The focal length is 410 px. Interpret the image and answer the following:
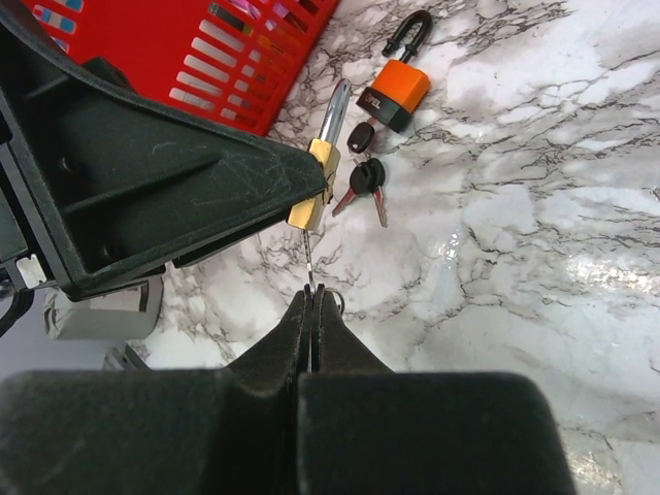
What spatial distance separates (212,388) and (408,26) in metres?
0.336

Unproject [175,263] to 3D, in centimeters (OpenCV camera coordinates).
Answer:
(-6.9, 0.6, 17.9)

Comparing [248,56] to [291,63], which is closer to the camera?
[248,56]

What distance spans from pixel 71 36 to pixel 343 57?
8.28 inches

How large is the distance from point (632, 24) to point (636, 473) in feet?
0.702

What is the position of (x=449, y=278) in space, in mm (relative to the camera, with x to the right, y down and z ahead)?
(72, 18, 251)

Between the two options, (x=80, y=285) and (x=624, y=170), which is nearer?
(x=80, y=285)

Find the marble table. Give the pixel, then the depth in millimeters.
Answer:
(536, 206), 221 millimeters

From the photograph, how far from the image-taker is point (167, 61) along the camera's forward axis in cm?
32.2

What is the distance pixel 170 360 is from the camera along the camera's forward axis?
494 millimetres

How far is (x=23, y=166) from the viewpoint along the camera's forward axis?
11.6 cm

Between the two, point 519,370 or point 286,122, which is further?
point 286,122

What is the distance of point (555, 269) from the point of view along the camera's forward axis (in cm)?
20.9

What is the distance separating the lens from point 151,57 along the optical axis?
31.4cm

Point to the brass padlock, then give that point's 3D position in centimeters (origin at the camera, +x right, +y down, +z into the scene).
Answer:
[305, 213], at (-0.9, -1.2, 14.1)

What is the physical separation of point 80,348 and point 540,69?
70.1 cm

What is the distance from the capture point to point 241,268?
0.418 m

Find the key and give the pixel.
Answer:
(308, 258)

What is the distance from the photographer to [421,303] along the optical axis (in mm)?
262

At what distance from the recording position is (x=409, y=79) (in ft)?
0.910
